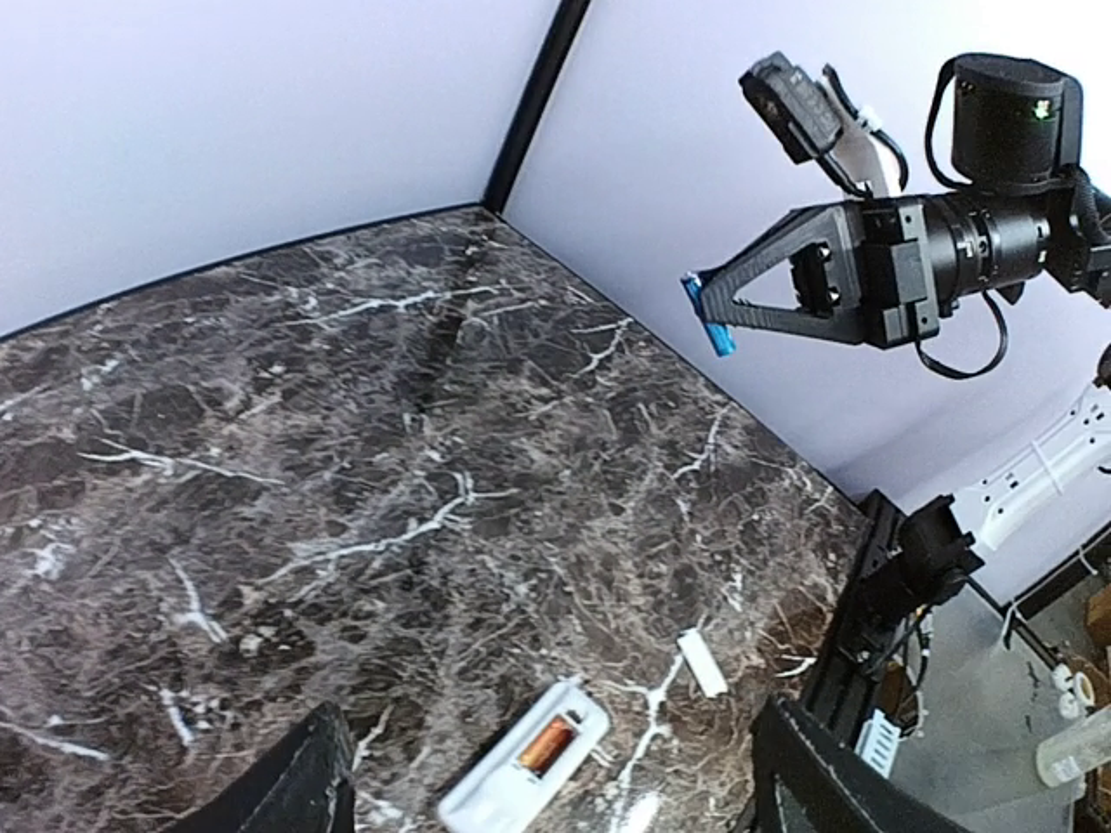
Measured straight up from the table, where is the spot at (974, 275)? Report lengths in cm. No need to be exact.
It's 35 centimeters up.
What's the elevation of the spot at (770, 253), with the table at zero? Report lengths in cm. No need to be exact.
It's 30 centimeters up.
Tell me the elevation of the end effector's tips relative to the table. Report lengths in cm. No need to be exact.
The tips are 28 centimeters up.
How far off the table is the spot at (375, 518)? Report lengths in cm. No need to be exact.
Its height is 0 centimeters.
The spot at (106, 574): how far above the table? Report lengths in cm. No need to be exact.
It's 0 centimeters up.
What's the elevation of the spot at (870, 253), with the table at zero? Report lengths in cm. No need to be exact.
It's 33 centimeters up.
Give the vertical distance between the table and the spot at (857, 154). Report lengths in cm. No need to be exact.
It's 36 centimeters up.
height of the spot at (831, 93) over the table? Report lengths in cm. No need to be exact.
It's 38 centimeters up.
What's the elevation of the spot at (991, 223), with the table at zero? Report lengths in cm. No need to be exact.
It's 37 centimeters up.
